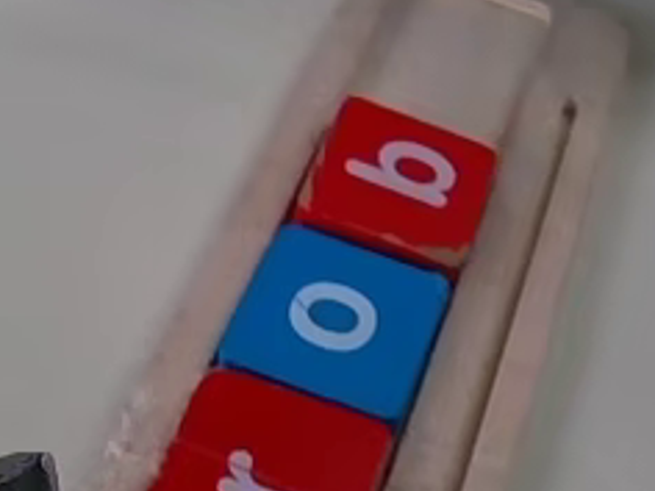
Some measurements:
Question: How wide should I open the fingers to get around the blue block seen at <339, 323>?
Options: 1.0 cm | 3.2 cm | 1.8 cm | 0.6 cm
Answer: 3.2 cm

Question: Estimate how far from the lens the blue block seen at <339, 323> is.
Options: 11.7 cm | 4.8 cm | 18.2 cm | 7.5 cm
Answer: 18.2 cm

